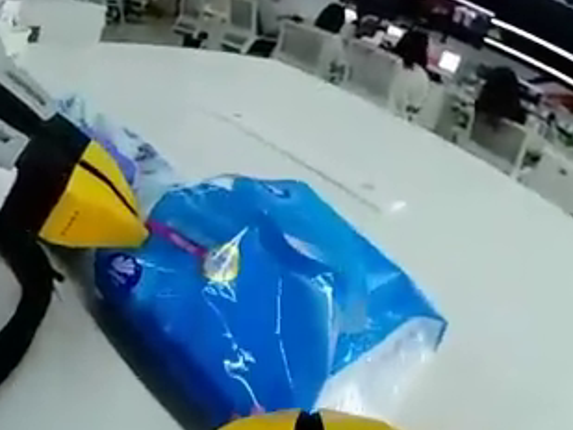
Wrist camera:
proximity winner the surface at (99, 236) vs the surface at (444, 34): The surface at (99, 236).
nearest pick (the surface at (360, 364), the surface at (546, 151)): The surface at (360, 364).
deeper of the surface at (269, 327) and the surface at (525, 106): The surface at (525, 106).
measured depth of the blue plastic packet at pixel (267, 286): 15 centimeters.
measured depth of the surface at (531, 34): 414 centimeters.
the surface at (525, 106) ↔ the surface at (269, 327) distance: 275 centimeters.
